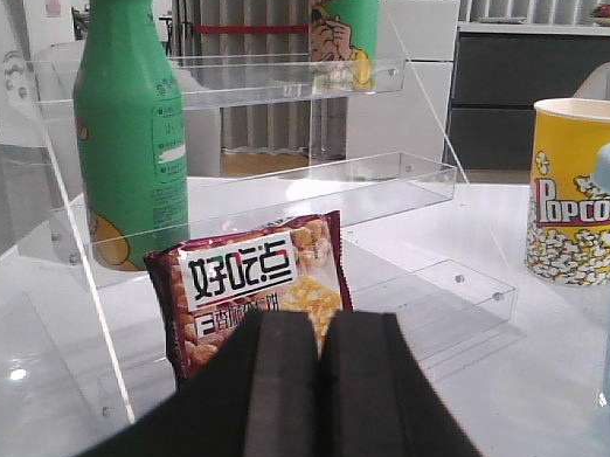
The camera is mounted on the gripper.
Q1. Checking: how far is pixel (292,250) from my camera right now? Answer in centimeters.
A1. It's 39.1 cm away.

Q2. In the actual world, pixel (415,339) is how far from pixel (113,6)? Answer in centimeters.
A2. 34.4 cm or so.

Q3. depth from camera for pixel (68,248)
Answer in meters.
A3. Pixel (68,248) sits about 0.370 m away.

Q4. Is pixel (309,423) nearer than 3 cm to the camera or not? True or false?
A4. false

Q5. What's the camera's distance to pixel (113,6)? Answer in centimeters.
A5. Around 33.4 cm.

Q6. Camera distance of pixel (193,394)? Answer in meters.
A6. About 0.085 m.

